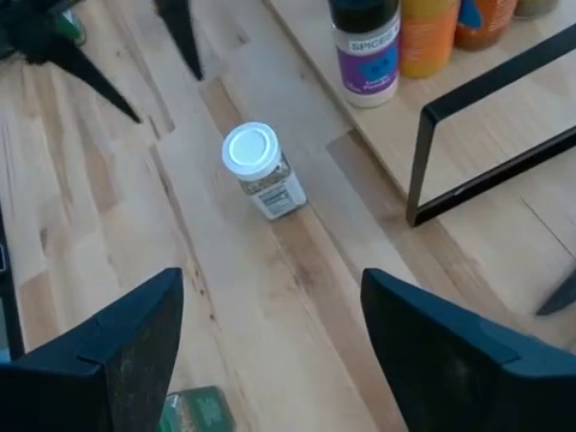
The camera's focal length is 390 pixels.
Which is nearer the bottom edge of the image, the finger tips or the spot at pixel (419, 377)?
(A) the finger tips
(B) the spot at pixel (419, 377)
B
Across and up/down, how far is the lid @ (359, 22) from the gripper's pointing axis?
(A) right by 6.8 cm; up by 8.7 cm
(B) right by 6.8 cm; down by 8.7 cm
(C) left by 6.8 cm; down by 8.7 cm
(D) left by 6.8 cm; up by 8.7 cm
A
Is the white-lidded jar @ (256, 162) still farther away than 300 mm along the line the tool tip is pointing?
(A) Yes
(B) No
B
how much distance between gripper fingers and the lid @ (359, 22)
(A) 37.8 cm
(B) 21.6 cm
B
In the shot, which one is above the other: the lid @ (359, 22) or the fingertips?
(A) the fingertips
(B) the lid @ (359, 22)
B
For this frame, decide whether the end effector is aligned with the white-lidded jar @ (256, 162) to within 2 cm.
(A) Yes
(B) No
A
